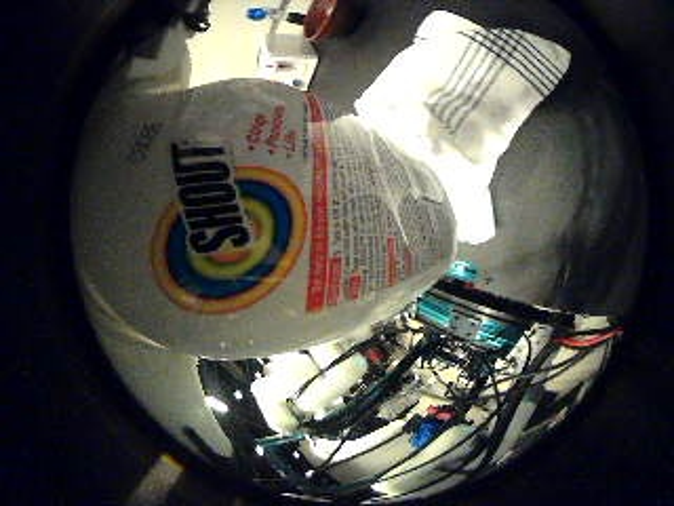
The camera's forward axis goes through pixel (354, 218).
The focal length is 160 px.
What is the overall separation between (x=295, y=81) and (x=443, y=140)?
0.56m

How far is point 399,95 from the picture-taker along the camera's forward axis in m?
0.18

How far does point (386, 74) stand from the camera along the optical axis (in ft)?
0.58

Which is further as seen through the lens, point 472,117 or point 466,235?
point 466,235

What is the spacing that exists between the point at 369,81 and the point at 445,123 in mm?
243

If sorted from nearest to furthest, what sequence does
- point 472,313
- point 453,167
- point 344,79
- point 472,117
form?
1. point 472,117
2. point 453,167
3. point 472,313
4. point 344,79

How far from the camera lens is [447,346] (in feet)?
1.32

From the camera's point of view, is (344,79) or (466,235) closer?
(466,235)

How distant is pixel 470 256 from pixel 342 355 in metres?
0.33

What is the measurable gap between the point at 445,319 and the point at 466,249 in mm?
296

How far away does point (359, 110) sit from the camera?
0.29 meters

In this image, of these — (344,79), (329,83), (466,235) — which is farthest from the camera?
(329,83)

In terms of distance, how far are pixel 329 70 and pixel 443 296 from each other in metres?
0.71

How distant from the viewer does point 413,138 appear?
15.9cm

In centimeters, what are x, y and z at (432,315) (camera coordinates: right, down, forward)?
(23.0, 31.0, 40.3)

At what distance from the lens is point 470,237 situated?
197 mm

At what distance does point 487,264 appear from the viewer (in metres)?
0.19

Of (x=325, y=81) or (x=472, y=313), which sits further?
(x=325, y=81)

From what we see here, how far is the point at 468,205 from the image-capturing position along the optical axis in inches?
7.40

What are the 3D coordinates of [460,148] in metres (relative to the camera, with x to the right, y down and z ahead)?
(0.102, -0.065, 0.133)

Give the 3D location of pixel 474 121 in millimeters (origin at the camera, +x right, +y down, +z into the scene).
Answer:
(121, -96, 123)

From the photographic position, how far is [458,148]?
0.13m

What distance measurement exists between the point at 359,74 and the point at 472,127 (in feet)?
1.00
